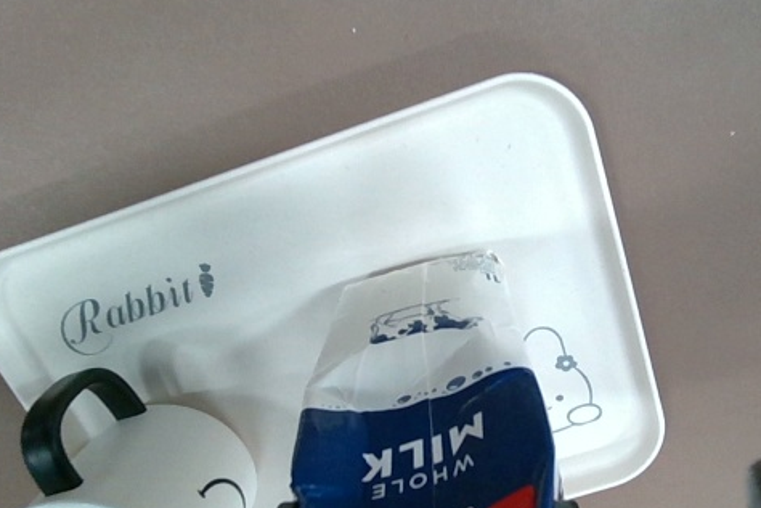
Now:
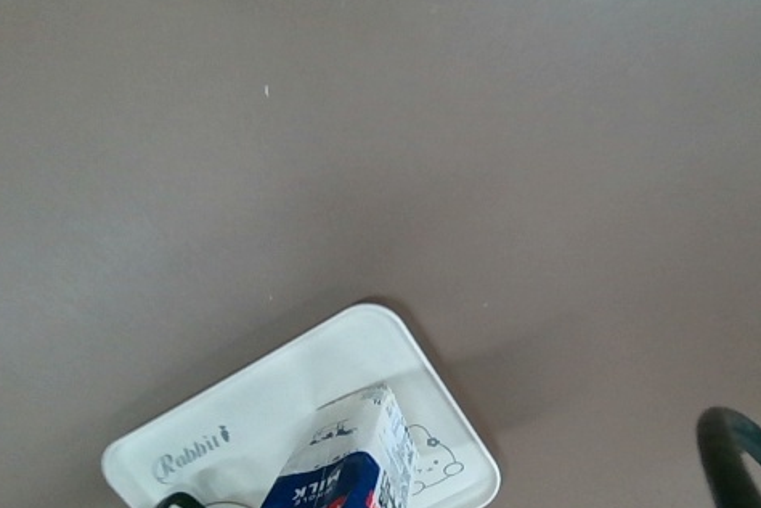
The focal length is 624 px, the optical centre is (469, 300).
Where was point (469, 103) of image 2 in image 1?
out of view
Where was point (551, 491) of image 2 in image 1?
[723, 476]
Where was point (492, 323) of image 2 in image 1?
[731, 168]
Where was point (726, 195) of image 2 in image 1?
out of view
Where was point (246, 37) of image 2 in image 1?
out of view
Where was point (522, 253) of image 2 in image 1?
out of view
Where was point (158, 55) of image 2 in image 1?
out of view
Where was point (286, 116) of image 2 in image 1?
out of view
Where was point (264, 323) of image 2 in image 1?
[325, 79]
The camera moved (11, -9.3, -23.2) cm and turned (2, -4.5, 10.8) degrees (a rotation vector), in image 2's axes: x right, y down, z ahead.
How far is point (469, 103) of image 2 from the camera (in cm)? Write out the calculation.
Same point in image 1: out of view, so can't triangulate
Depth ≈ 45.1 cm
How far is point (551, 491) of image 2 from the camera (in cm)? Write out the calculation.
Same point in image 1: (723, 476)
Lens distortion: small
With the camera's turn undone = (723, 476) rotated by (-2, 4.5, -10.8) degrees = (817, 449)
Shift in x = 817 − 551 = 266 px
Pixels from centre = 817 − 469 = 348 px
Depth = (focal length × move right − pixels from centre × move ahead) ÷ shift = (624 × 11 − 348 × (-23.2)) ÷ 266 = (6864 − (-8073.6)) ÷ 266 = 14937.6 ÷ 266 = 56.2 cm
